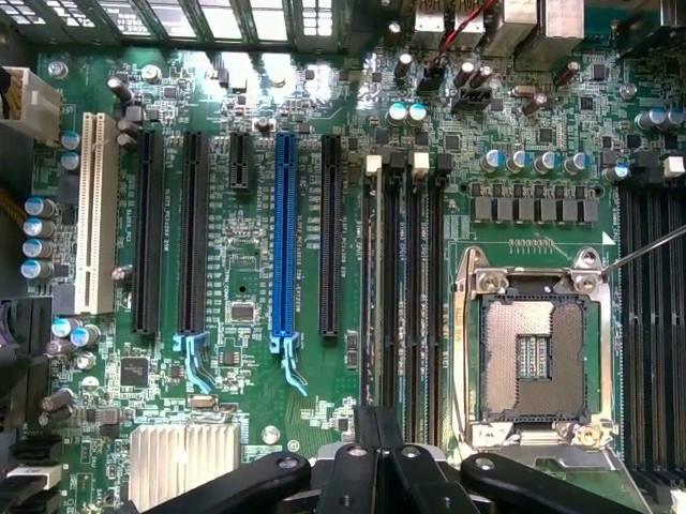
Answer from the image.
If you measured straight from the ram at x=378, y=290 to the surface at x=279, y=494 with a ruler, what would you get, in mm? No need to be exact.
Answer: I get 117 millimeters.
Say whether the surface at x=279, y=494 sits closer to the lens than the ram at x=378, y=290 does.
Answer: yes
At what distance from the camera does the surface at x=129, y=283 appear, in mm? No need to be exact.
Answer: The camera is 190 millimeters from the surface at x=129, y=283.
